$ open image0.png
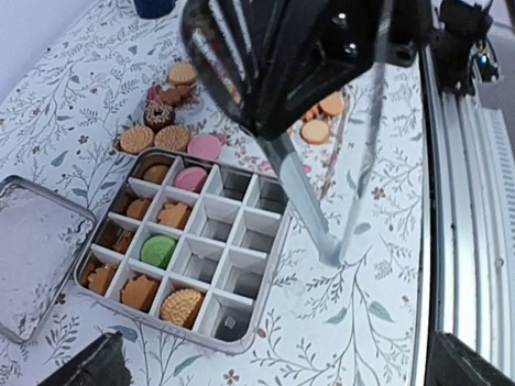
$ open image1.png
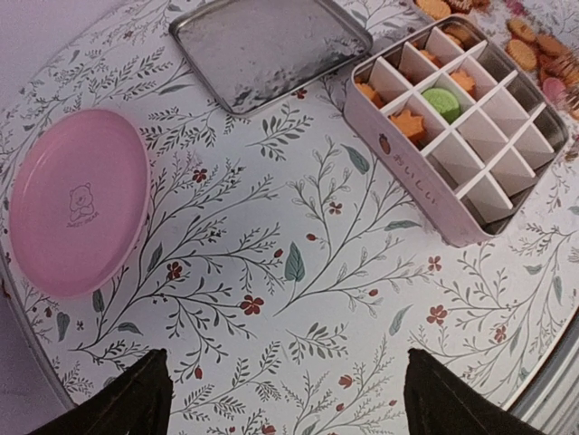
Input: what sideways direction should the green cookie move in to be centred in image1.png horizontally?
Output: left
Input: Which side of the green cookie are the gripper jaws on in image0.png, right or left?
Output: right
